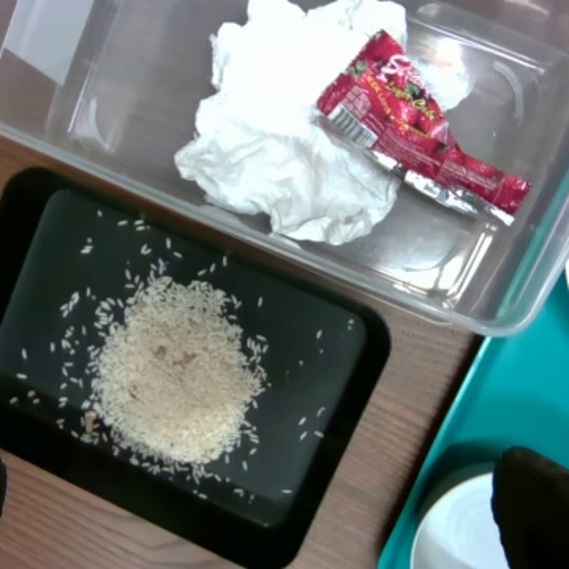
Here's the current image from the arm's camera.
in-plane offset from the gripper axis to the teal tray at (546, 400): 7.7 inches to the right and 5.7 inches down
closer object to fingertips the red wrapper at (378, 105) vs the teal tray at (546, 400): the red wrapper
